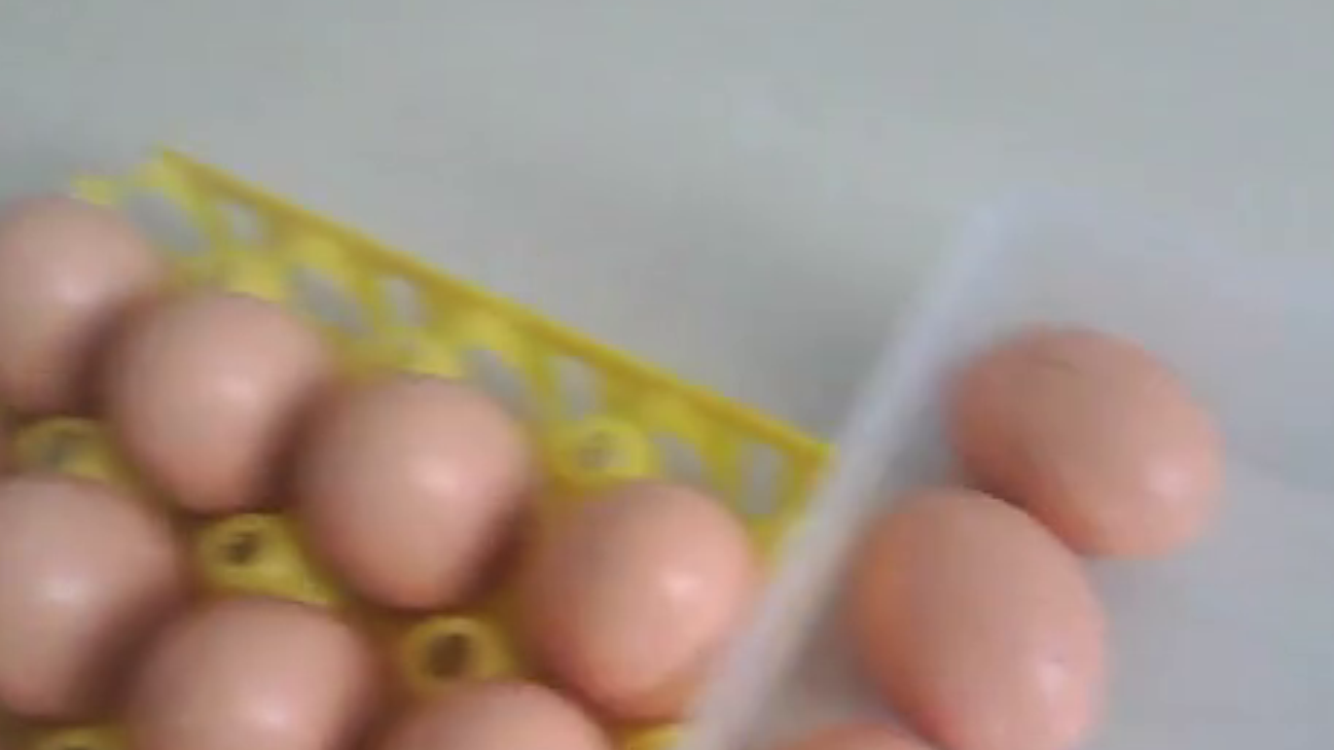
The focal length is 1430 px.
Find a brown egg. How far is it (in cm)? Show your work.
Position in the image: (1075, 424)
Edges: (973, 360), (1211, 518)
Span in the image = √((1211 − 973)² + (518 − 360)²) = 286 px
True span ≈ 5.5 cm
Distance = focal length × true span / span in the image = 1430 × 5.5 / 286 = 27.5 cm
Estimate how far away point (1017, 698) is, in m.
0.258
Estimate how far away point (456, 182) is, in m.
0.370
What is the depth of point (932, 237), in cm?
35.0
